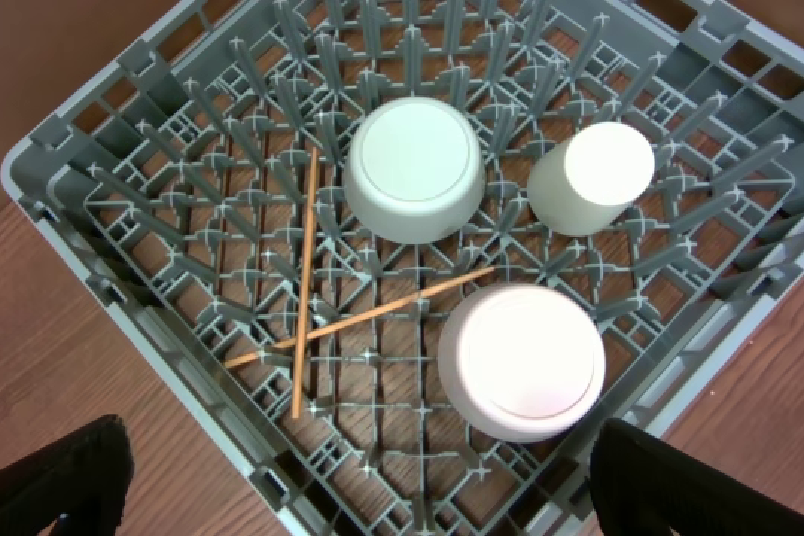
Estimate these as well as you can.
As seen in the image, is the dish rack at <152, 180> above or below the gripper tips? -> Above.
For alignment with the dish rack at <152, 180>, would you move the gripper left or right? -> Left.
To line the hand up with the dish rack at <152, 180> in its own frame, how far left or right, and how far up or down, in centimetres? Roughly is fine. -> 20 cm left, then 5 cm down.
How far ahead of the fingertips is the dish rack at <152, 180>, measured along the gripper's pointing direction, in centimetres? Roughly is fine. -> 38 cm.
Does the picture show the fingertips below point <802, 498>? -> No.
